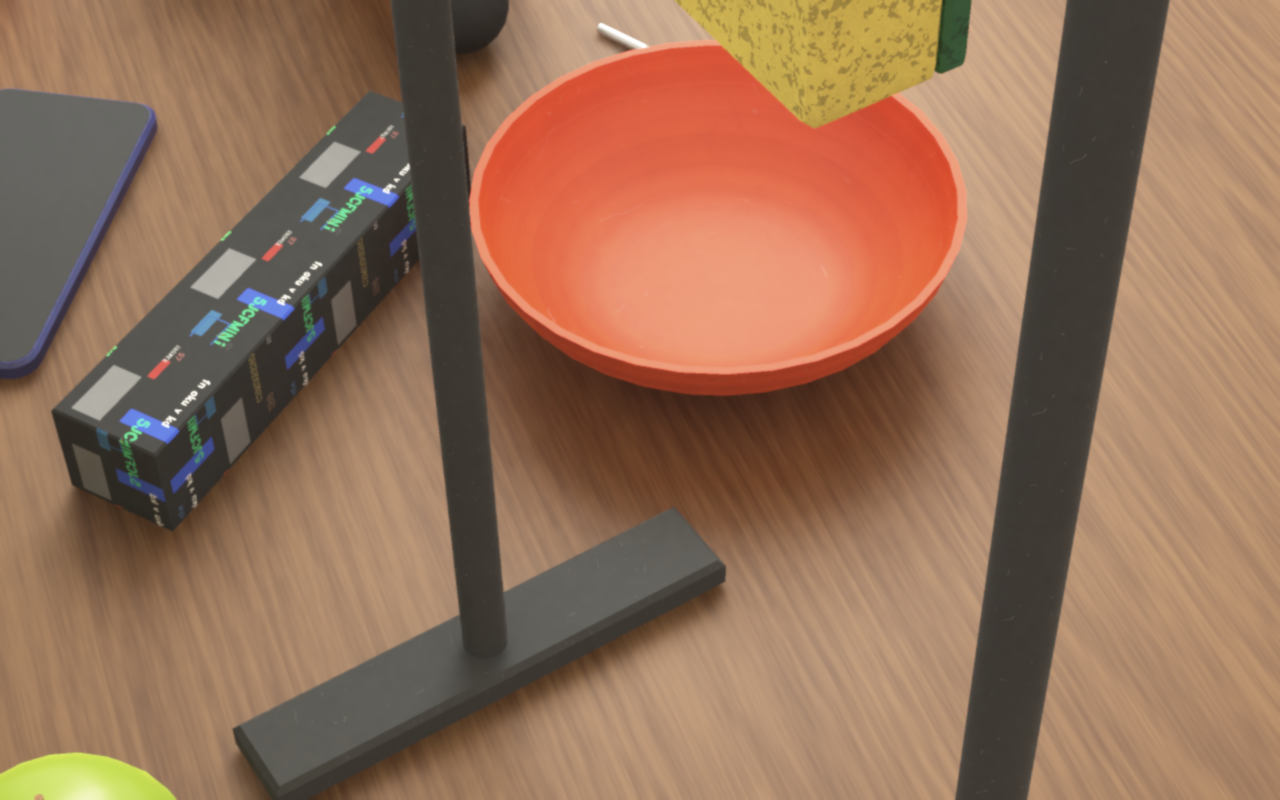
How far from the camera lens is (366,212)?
2.783 feet

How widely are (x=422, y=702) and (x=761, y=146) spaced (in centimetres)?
27.7

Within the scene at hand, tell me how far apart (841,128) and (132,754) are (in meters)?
0.35

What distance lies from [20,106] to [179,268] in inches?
4.33

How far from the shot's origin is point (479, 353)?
2.148ft

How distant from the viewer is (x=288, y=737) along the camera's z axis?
2.385 ft

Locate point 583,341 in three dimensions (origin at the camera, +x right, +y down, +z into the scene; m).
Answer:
(-0.019, -0.019, 0.796)

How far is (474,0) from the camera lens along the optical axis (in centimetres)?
94.1

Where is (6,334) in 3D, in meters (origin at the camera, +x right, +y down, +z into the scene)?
(-0.223, -0.023, 0.852)

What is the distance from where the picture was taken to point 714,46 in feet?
2.96

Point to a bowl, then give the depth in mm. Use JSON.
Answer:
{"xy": [712, 223], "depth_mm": 892}

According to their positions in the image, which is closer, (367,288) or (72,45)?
(367,288)

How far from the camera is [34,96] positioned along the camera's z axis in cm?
94.2

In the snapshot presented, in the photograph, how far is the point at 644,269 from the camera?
0.88m

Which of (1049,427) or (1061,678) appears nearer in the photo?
(1049,427)

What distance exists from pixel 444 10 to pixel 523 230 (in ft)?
0.99

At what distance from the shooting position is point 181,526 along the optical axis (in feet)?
2.63

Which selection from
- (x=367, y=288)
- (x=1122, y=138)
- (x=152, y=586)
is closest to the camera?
(x=1122, y=138)
